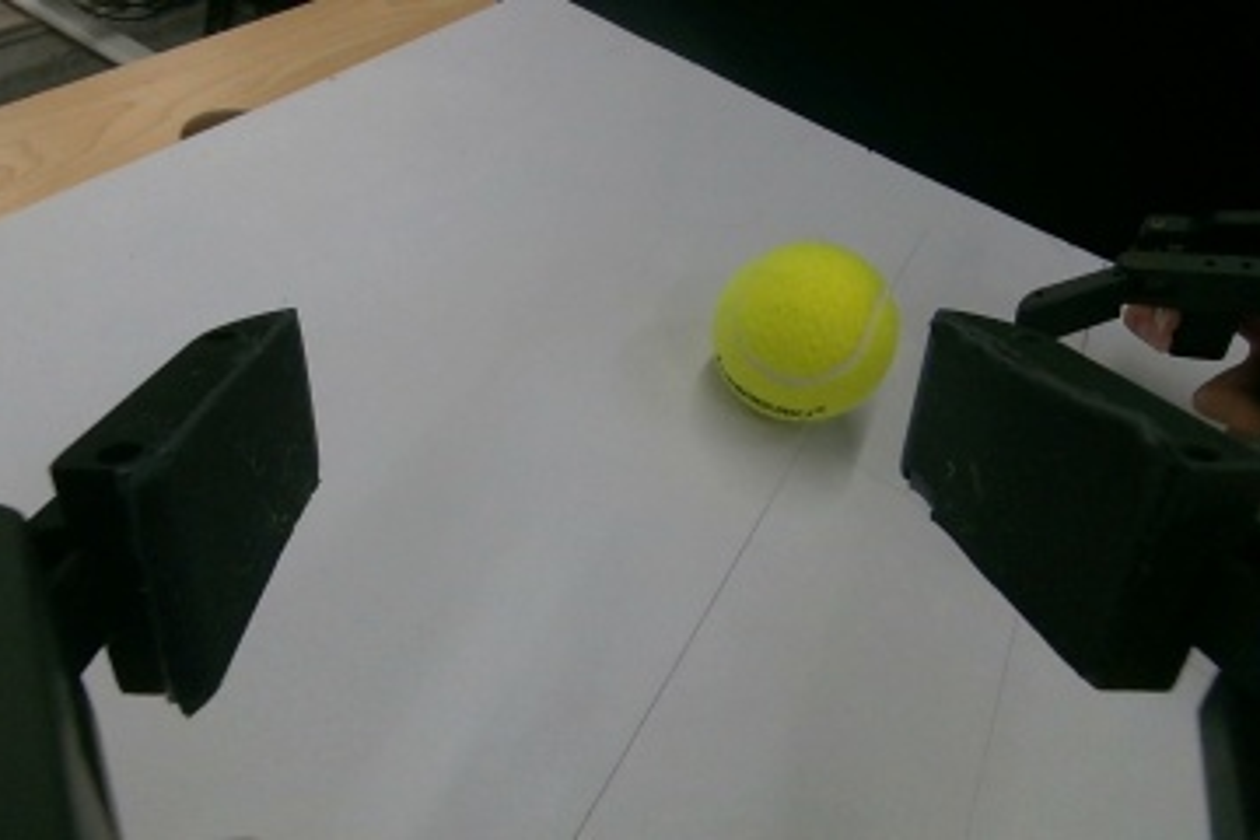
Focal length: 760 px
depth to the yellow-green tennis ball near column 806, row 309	10 inches
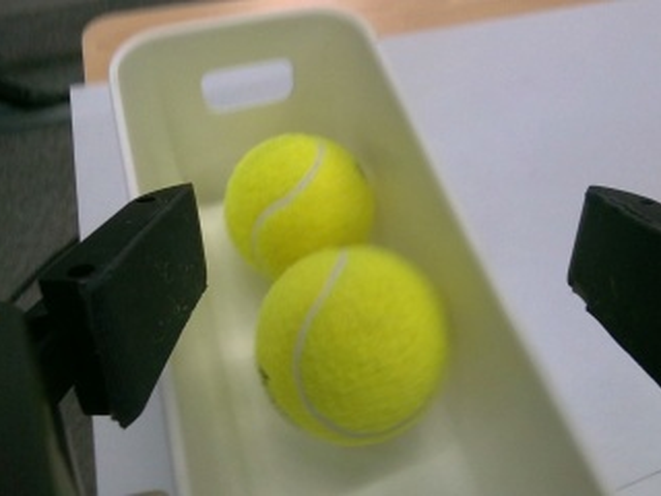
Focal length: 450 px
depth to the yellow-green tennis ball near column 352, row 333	5 inches
